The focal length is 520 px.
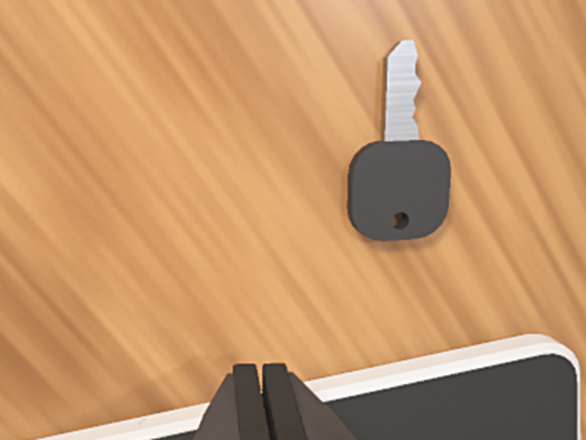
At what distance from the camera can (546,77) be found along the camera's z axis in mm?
124

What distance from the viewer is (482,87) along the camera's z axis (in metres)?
0.121

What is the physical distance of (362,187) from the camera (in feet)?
0.381

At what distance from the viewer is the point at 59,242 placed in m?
0.108

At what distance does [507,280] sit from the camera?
0.133 metres

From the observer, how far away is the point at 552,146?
12.8cm

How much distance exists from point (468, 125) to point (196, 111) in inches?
2.38

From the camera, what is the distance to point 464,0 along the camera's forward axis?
116 millimetres

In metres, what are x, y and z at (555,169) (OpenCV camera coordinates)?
(0.060, -0.011, 0.129)

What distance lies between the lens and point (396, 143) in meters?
0.116

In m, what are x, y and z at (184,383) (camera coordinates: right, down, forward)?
(-0.026, 0.039, 0.121)
